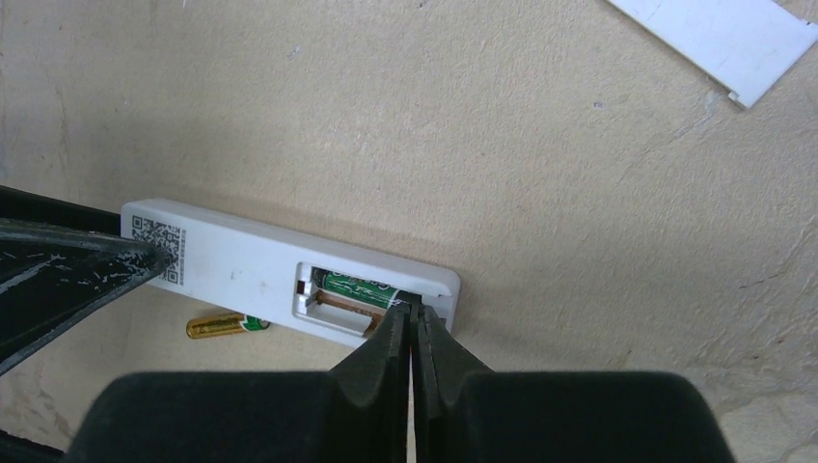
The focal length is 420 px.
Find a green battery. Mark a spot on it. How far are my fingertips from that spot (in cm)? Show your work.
Where the fingertips would meet: at (411, 311), depth ≈ 14.8 cm
Green battery: at (373, 293), depth ≈ 15.7 cm
Forward = object depth − fingertip depth = 15.7 − 14.8 = 0.9 cm
Right of the fingertips ≈ -1.4 cm
Down from the fingertips ≈ -0.5 cm
Total distance = √(forward² + right² + down²) = √(0.9² + (-1.4)² + (-0.5)²) = 1.7 cm
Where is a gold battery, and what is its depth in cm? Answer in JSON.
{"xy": [233, 323], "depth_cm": 19.3}
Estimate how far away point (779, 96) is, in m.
0.128
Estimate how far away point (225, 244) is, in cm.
16.8
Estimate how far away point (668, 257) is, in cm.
14.6
